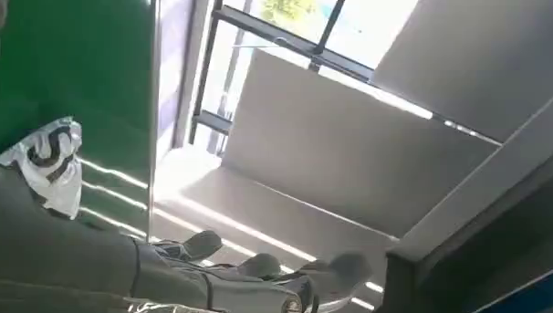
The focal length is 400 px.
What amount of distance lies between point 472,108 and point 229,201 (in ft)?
8.492

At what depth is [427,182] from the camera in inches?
153.43

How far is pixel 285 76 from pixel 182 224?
82.94 inches

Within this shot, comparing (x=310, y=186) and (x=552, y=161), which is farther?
(x=310, y=186)

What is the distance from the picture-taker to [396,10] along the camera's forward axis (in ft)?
10.117

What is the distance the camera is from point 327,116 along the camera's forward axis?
3.762 meters

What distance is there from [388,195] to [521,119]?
1.460m

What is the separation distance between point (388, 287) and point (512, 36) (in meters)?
2.681

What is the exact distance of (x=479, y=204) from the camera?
378.4 cm

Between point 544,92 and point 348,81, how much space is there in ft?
4.801

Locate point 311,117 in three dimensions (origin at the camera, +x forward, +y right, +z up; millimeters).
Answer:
(3816, 334, 376)

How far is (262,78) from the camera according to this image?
3708mm

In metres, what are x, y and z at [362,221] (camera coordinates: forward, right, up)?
(4.559, 0.987, -0.746)

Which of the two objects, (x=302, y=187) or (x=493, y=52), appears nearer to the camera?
(x=493, y=52)

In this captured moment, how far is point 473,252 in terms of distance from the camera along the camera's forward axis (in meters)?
3.728

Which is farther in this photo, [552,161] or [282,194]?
[282,194]

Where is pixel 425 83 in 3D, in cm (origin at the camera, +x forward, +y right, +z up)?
(324.5, 121.1, 59.3)

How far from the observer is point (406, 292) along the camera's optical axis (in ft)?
13.840

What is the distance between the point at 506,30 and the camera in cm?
278.9

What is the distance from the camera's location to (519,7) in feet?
8.750

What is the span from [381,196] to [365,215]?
381mm
